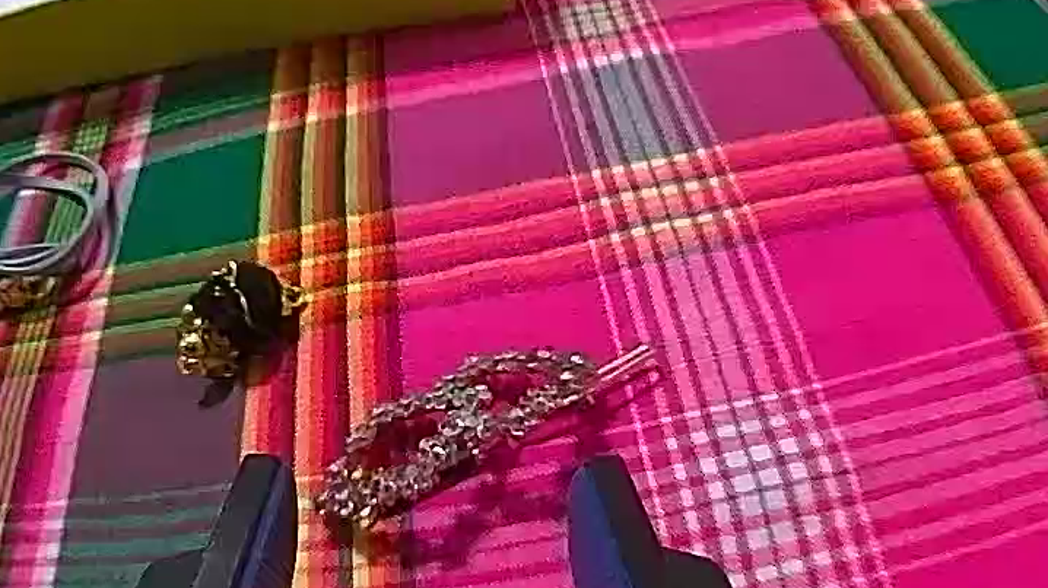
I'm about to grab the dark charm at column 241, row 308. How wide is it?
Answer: 1.8 cm.
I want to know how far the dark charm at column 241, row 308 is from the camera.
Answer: 17.1 cm.
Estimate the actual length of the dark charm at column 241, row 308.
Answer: 2.7 cm.
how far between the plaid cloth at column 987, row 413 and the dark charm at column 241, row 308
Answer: 13.8 cm.
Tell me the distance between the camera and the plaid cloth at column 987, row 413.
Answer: 12.9 cm.
